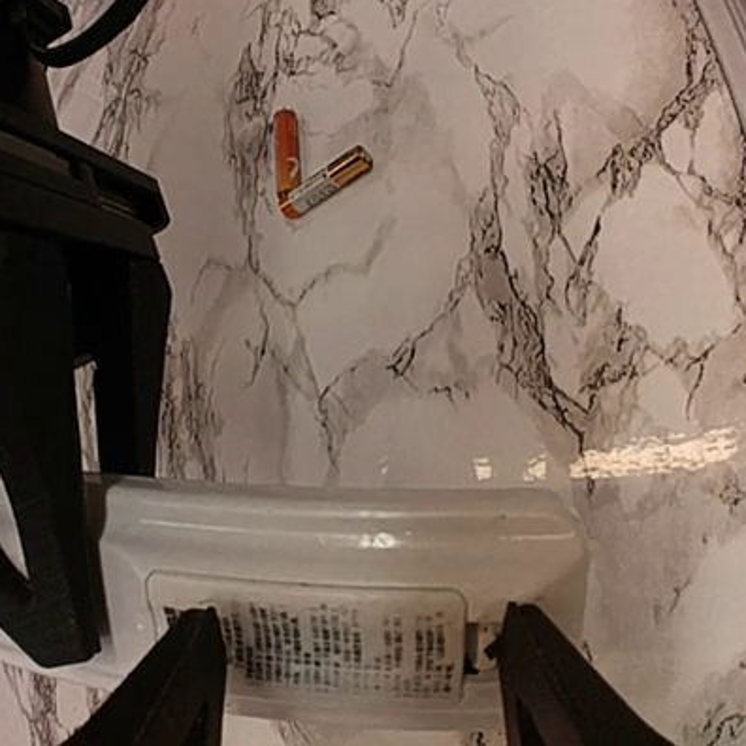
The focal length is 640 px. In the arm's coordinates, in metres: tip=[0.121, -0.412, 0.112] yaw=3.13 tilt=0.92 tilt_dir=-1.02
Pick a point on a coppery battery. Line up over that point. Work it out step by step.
Coppery battery: at (353, 162)
Spot straight below the gripper: (363, 639)
Gap right in the picture: about -0.066 m
Gap up in the picture: about 0.154 m
Picture right, in the arm's axes = (cos(yaw), sin(yaw)) = (cos(3.13), sin(3.13)) = (-1.000, 0.012)
Picture up, in the arm's axes = (-sin(yaw), cos(yaw)) = (-0.012, -1.000)
Move = gap right * picture right + gap up * picture up = -0.066 * (-1.000, 0.012) + 0.154 * (-0.012, -1.000) = (0.064, -0.155) m
Target = tip + move = (0.121, -0.412) + (0.064, -0.155) = (0.185, -0.567) m
Distance to move = sqrt(0.064^2 + (-0.155)^2) = 0.168 m
Already lined up (within 0.02 m)? 0.168 >= 0.02, so no
